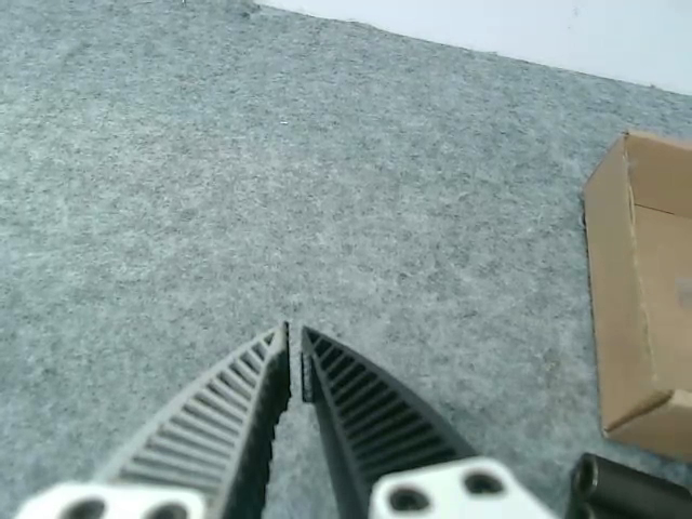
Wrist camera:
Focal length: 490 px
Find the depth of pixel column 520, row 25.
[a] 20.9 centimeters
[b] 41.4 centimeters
b

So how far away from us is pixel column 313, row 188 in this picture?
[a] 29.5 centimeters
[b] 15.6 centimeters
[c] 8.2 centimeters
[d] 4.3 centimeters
a

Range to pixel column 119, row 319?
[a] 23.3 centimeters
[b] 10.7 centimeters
a

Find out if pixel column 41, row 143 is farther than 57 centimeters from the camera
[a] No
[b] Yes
a

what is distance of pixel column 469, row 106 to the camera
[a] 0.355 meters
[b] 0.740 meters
a

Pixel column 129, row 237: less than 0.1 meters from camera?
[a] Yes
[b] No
b

